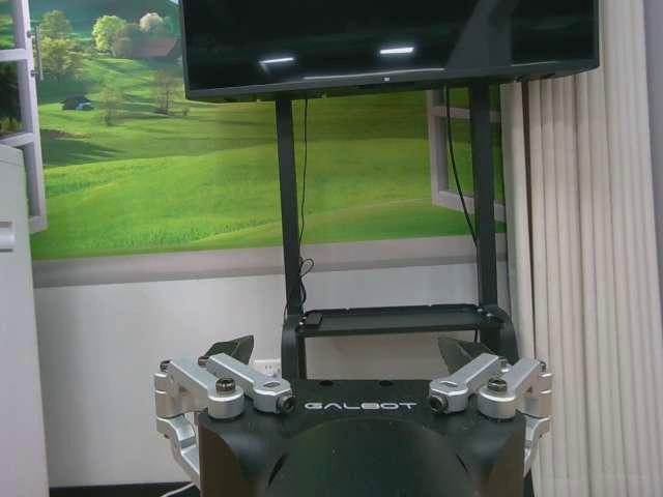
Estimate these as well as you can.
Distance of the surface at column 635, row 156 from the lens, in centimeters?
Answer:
About 102.1cm.
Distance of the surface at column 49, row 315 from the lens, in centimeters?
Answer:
121.7cm or so.
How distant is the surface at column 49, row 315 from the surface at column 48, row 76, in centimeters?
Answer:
About 71.2cm.
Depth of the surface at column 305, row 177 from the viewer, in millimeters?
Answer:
About 1186mm.
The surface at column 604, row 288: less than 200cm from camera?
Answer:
Yes.
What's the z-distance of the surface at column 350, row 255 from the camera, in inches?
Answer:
47.0in.
